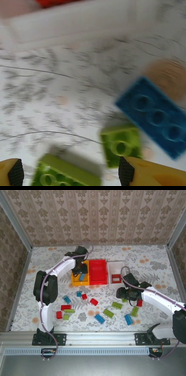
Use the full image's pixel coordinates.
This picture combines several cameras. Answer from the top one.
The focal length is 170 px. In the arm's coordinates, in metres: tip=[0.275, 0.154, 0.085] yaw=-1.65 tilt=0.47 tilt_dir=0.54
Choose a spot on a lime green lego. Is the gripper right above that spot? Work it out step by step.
Lime green lego: at (67, 181)
Where the gripper would land: (91, 133)
Offset right in the image ≈ -0.020 m
Offset up in the image ≈ -0.042 m
Image right, in the arm's axes = (cos(yaw), sin(yaw)) = (cos(-1.65), sin(-1.65)) = (-0.079, -0.997)
Image up, in the arm's axes = (-sin(yaw), cos(yaw)) = (0.997, -0.079)
Move = offset right * image right + offset up * image up = -0.020 * (-0.079, -0.997) + (-0.042) * (0.997, -0.079) = (-0.040, 0.023) m
Target = tip + move = (0.275, 0.154) + (-0.040, 0.023) = (0.235, 0.177) m
Length of the move = sqrt((-0.040)^2 + 0.023^2) = 0.046 m
Lined up (within 0.02 m)? 0.046 >= 0.02, so no
